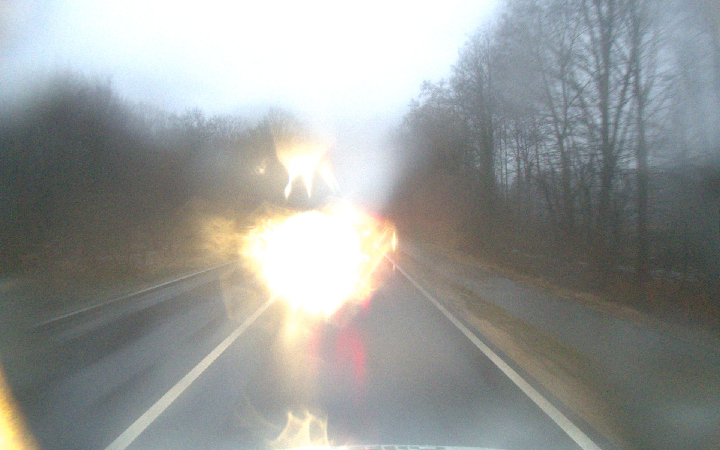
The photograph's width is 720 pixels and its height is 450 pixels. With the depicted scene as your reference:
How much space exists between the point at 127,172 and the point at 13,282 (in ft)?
42.8

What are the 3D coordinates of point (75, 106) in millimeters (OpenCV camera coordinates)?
(-14235, -5368, 29688)

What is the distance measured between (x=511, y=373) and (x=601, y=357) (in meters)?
1.70

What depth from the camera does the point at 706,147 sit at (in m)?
20.0

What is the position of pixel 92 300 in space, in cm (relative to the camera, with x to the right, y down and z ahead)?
(-580, 160, 1281)

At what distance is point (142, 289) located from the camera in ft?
46.4

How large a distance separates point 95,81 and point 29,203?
22.1ft

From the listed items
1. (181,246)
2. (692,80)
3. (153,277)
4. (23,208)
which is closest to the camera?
(153,277)

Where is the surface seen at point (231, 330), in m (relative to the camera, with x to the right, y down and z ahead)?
(-1.78, 1.39, 8.06)

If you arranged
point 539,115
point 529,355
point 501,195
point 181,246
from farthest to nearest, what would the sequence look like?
point 181,246 > point 501,195 > point 539,115 > point 529,355

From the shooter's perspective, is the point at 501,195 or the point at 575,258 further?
the point at 501,195

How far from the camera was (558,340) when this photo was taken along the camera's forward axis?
27.8 ft

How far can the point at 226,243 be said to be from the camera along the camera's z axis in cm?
4988

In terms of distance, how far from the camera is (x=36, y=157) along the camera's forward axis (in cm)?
2997

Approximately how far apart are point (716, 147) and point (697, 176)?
142cm

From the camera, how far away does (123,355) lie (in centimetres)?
712

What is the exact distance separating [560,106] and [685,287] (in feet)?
33.1

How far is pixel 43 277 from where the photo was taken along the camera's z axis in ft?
68.9

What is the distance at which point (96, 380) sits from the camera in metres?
5.79

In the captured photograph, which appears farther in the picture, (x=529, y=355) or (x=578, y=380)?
(x=529, y=355)

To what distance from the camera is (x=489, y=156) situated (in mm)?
37807

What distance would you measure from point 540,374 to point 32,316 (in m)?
8.75
